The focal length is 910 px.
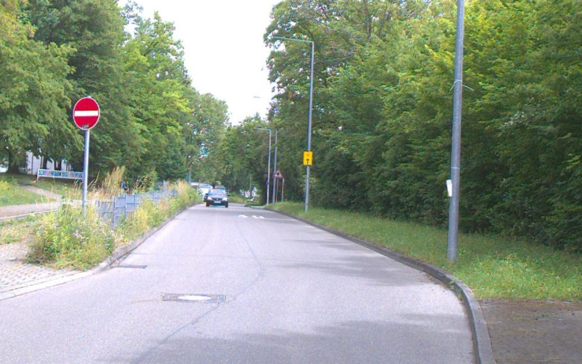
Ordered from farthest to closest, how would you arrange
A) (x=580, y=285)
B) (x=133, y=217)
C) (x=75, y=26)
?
(x=75, y=26)
(x=133, y=217)
(x=580, y=285)

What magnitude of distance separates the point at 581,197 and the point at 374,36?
97.3 feet

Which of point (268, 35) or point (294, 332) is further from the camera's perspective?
point (268, 35)

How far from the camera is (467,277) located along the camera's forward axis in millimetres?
14395

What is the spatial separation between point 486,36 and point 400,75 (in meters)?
9.71

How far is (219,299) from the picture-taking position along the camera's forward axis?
11756 millimetres

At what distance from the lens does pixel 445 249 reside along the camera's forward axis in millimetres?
18232

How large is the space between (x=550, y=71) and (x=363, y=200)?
2465cm

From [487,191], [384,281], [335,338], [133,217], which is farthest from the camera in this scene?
[487,191]

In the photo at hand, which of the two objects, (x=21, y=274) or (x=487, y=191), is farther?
(x=487, y=191)

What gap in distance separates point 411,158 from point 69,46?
42374 mm

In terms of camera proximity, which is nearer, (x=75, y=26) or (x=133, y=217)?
(x=133, y=217)

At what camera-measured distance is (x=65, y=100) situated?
5664 centimetres

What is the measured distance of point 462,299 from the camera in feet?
41.0

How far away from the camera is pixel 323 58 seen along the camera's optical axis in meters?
49.5

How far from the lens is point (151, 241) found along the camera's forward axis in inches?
856

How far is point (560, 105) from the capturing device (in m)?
17.1

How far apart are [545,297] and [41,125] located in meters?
52.8

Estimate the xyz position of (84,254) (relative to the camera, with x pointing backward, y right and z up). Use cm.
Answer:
(-1478, -338, -113)

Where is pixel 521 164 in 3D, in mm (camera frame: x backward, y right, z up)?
(-20584, 5133, 379)

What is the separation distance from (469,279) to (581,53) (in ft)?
14.1

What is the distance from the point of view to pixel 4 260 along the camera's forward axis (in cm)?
1560

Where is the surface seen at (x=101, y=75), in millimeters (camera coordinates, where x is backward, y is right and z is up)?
(-68235, -14374, 7674)
